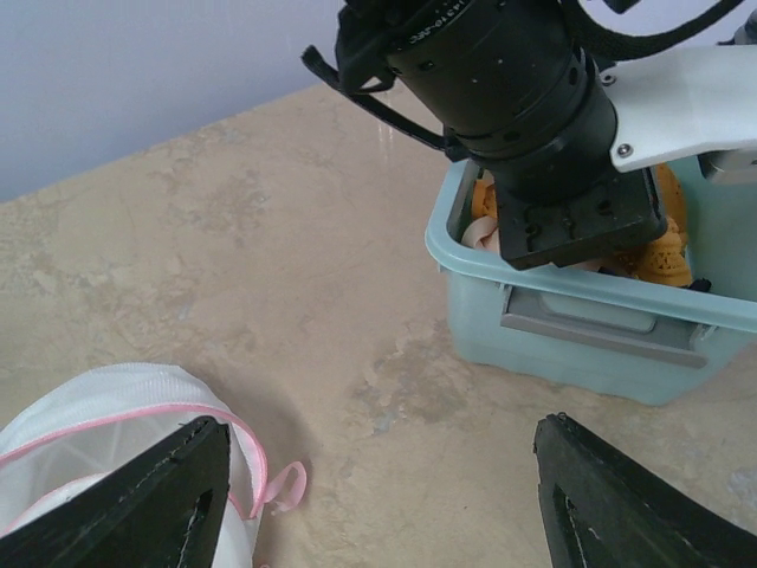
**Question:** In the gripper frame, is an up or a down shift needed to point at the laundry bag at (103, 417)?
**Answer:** down

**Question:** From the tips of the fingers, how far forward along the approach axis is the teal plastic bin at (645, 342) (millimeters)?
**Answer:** 136mm

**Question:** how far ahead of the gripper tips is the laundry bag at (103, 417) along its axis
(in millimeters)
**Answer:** 136mm

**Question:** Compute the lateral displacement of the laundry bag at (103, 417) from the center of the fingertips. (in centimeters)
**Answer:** left by 16.6cm

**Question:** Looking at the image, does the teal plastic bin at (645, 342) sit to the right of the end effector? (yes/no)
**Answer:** yes

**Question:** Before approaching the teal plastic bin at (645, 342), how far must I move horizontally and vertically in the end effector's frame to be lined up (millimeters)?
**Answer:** right by 139mm, down by 64mm

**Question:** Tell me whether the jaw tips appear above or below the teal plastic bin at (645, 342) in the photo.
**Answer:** below

